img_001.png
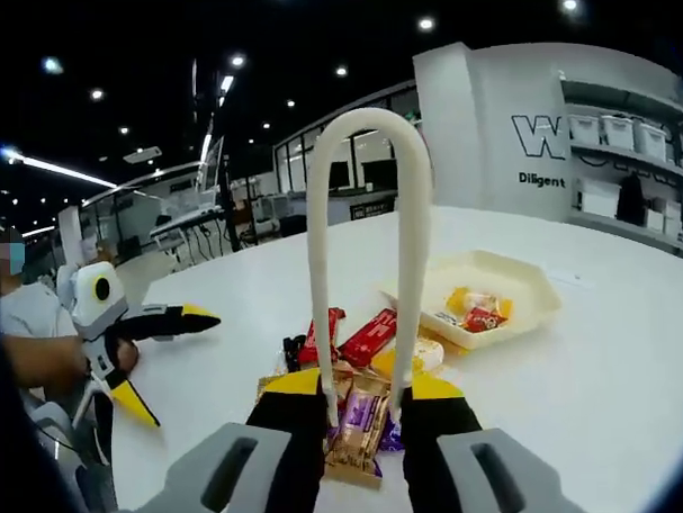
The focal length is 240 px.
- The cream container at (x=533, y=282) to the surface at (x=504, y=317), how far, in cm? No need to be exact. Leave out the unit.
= 10
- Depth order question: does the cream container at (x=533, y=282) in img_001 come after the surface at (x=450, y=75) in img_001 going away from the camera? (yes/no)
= No.
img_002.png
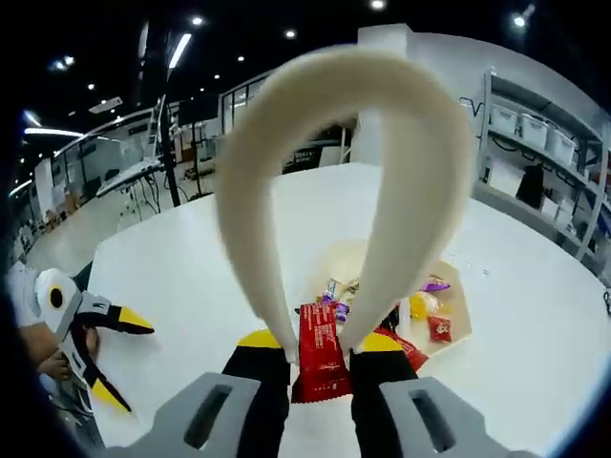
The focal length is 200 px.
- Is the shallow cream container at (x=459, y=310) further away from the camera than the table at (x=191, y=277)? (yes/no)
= No.
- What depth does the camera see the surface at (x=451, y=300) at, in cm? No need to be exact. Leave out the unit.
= 21
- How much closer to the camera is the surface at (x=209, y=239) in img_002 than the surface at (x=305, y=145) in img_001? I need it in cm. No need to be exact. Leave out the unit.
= 471
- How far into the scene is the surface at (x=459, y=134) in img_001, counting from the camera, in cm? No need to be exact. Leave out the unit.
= 203
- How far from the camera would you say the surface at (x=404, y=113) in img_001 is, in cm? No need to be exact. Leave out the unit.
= 309
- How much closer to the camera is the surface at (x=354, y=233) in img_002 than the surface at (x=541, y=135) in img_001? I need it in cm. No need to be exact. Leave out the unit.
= 109
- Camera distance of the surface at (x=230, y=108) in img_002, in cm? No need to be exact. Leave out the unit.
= 434
